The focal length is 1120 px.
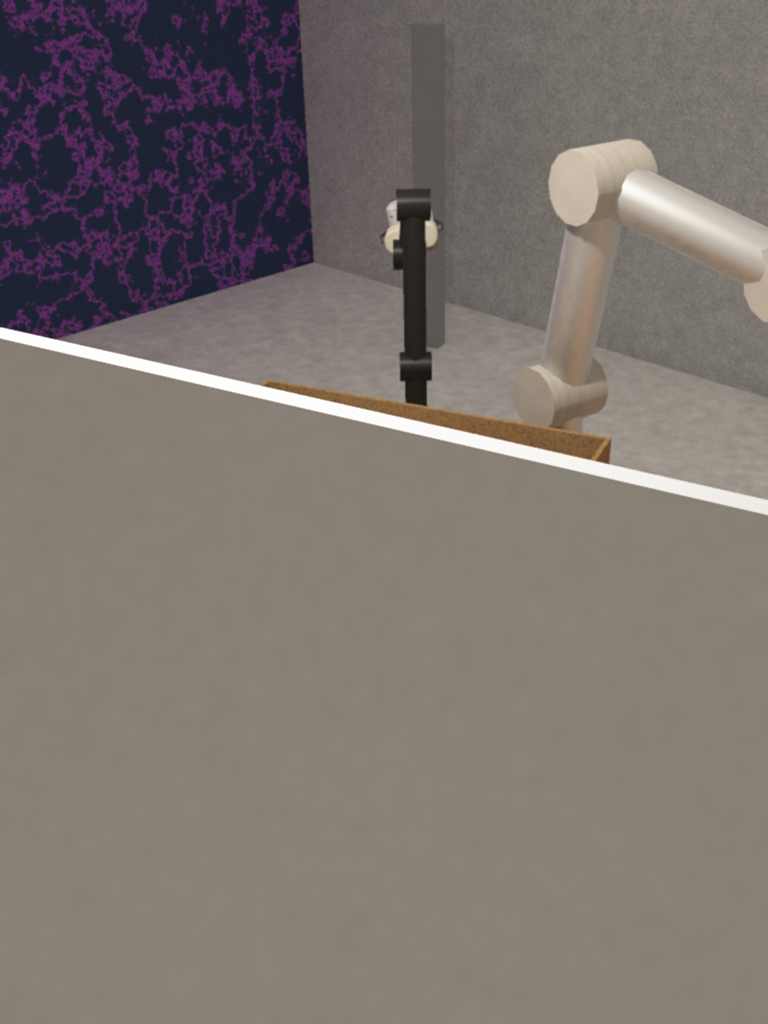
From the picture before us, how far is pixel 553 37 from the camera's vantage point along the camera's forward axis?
455.3 cm

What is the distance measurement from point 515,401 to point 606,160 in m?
0.438

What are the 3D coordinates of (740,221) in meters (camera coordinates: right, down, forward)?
(0.495, -0.403, 1.554)

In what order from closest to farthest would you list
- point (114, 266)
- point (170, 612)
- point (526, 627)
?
point (526, 627), point (170, 612), point (114, 266)

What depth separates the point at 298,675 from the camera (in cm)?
106.5

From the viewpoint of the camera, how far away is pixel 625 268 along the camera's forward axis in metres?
4.705

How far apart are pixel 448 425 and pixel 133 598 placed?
77.0 centimetres

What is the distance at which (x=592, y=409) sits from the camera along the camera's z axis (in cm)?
184.2

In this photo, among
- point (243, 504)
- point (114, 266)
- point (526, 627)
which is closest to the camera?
point (526, 627)

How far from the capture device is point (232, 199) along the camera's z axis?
5.659 m

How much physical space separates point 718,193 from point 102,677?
3698mm

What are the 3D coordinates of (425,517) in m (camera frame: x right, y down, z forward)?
(0.033, 0.004, 0.897)

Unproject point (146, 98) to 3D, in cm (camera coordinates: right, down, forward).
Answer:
(-108.9, -189.6, 513.6)

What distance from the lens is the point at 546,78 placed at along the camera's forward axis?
464.8 centimetres

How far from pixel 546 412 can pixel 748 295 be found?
369 millimetres

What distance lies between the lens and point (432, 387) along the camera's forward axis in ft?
15.147

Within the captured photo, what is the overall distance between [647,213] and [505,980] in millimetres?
1034

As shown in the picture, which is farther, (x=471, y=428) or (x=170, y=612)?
(x=471, y=428)

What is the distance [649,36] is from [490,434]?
311.4 centimetres

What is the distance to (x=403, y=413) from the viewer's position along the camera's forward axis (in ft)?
5.960

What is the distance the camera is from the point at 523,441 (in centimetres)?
174.2

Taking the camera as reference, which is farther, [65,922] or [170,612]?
[65,922]

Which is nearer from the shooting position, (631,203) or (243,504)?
(243,504)
